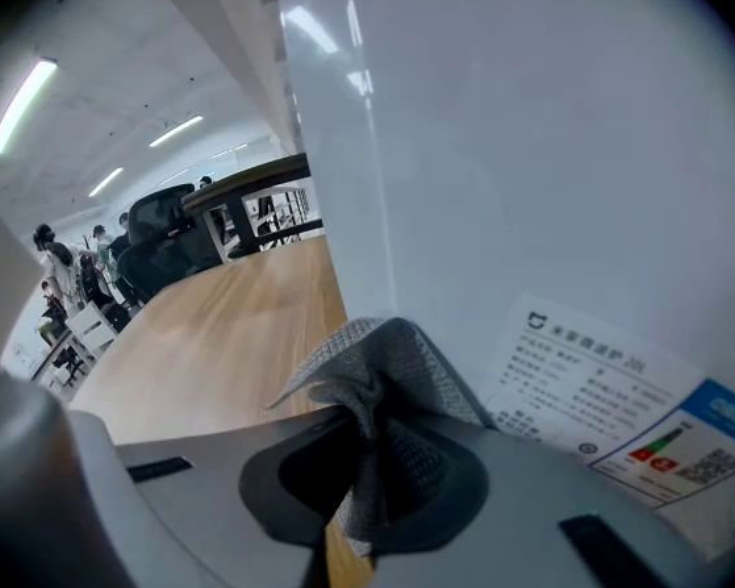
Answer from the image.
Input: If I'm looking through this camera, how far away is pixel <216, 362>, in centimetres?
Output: 21.4 centimetres.
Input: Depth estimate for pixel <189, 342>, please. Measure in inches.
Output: 10.1 inches.
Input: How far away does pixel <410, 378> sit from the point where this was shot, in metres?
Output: 0.088 metres.
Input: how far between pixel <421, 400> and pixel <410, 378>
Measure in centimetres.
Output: 1.3 centimetres.
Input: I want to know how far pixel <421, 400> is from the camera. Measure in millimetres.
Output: 87 millimetres.
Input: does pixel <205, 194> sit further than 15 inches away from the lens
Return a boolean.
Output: True
